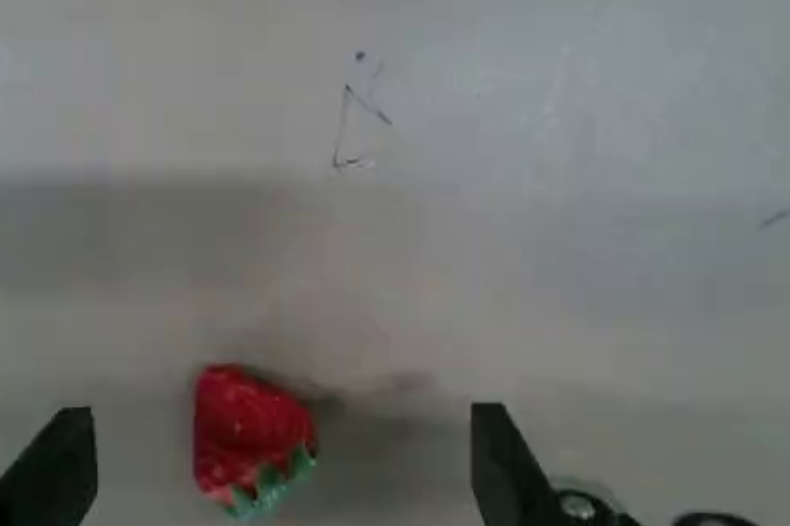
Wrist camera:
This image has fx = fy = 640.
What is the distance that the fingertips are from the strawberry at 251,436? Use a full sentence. The strawberry at 251,436 is located 0.011 m from the end effector's fingertips.
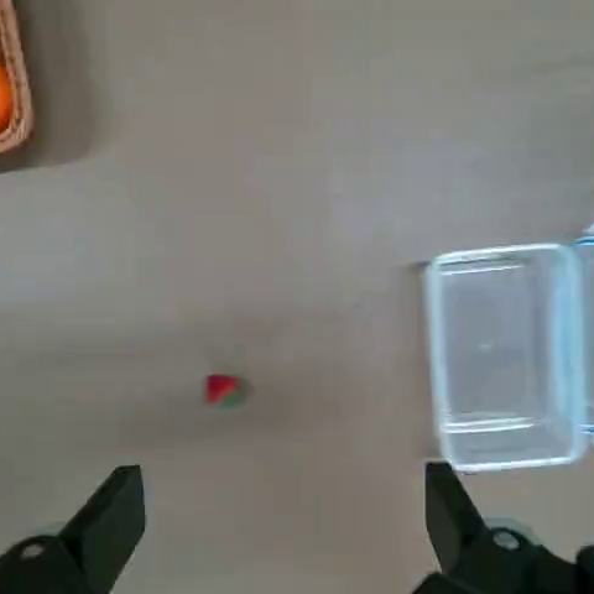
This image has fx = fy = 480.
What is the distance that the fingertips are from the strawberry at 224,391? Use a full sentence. The strawberry at 224,391 is located 0.341 m from the end effector's fingertips.
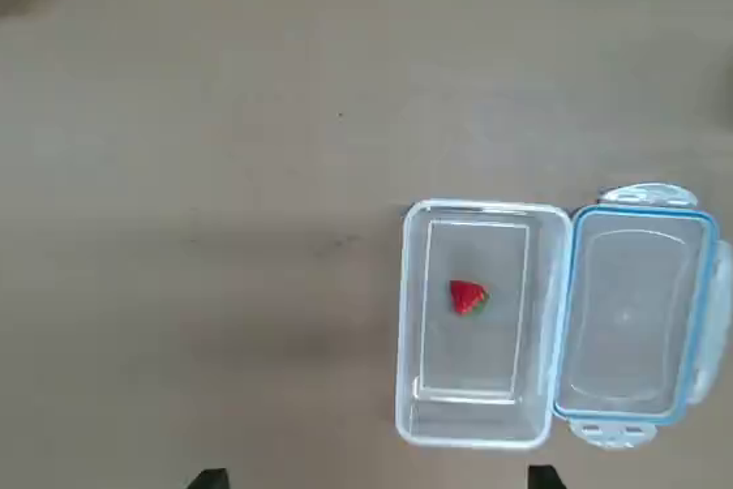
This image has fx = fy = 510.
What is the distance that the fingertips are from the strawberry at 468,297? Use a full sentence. The strawberry at 468,297 is located 0.316 m from the end effector's fingertips.
